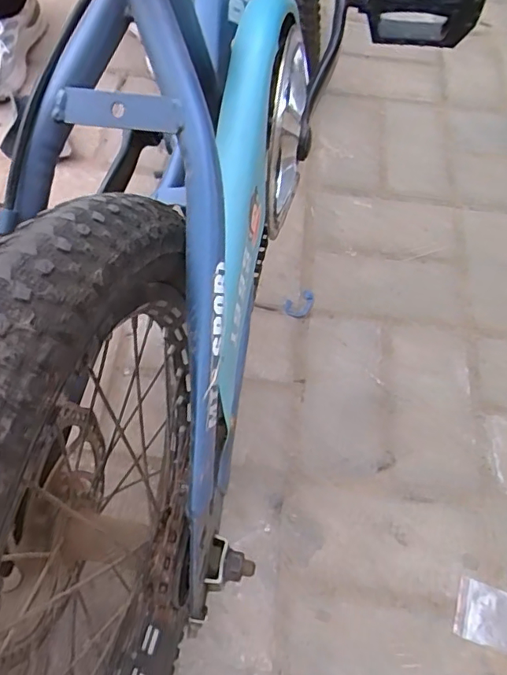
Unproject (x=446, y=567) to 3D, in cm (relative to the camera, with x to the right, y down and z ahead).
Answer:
(18.4, 21.9, 49.7)

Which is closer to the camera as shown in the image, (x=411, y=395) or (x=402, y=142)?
(x=411, y=395)

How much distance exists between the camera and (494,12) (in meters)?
0.895

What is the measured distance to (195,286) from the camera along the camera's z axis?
0.245 m

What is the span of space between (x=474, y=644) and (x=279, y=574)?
0.183m

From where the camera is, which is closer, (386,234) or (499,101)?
(386,234)

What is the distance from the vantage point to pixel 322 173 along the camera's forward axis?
2.360 feet

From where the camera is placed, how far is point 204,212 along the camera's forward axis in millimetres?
245

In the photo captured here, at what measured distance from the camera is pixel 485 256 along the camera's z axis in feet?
2.249

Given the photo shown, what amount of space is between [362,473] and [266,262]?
0.911 feet

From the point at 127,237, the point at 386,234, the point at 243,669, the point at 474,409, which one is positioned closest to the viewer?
the point at 127,237

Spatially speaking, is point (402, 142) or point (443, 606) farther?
point (402, 142)

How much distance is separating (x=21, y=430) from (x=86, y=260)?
0.225 ft

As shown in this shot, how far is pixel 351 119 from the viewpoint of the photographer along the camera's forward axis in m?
0.786

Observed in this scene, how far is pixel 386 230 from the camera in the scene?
0.691 m

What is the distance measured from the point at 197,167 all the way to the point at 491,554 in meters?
0.468

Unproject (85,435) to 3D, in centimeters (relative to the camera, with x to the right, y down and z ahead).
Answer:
(-11.4, 6.7, 35.4)

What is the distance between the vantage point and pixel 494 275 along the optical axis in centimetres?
66.9

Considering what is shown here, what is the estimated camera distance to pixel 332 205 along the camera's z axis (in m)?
0.697

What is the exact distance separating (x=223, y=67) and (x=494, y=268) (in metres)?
0.473

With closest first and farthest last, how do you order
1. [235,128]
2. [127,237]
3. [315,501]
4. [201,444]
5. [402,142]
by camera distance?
[127,237] → [201,444] → [235,128] → [315,501] → [402,142]

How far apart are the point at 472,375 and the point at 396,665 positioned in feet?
1.010

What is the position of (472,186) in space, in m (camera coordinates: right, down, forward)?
(0.308, -0.212, 0.733)
